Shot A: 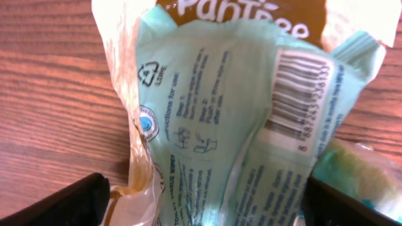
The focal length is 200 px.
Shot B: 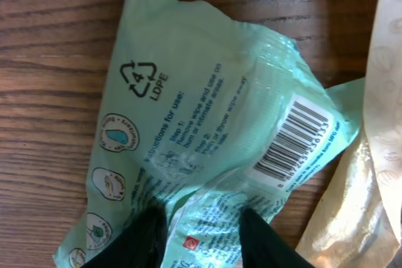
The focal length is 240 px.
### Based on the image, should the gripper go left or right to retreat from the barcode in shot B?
Left.

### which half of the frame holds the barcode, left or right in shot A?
Right.

